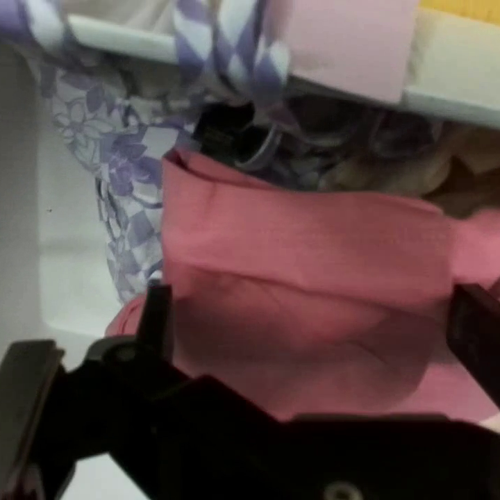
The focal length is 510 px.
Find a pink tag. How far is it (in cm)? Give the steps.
Position in the image: (348, 35)
Endpoints: (290, 51), (410, 51)
Size in the image = 410 - 290 = 120 px
Real size ~ 2.6 cm
Distance = focal length * real size / size in the image = 510 * 2.6 / 120 = 11.1 cm
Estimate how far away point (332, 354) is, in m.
0.17
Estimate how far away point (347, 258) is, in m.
0.15
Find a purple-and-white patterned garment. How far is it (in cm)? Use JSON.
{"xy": [126, 122], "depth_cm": 21.5}
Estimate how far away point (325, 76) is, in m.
0.10
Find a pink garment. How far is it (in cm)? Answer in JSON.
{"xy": [314, 275], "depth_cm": 15.5}
